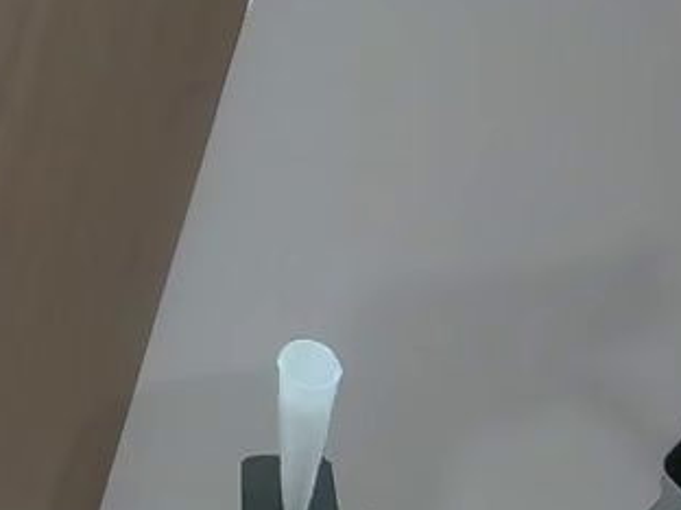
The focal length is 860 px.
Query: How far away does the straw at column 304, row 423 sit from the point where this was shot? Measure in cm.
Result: 15.2
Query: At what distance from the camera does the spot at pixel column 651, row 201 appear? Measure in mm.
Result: 690
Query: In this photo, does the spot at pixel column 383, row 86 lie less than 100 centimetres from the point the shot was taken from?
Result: Yes
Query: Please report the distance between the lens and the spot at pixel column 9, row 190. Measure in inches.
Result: 21.8
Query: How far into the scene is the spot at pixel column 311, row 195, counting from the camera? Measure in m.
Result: 0.770
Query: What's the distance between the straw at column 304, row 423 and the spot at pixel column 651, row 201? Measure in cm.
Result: 59.5
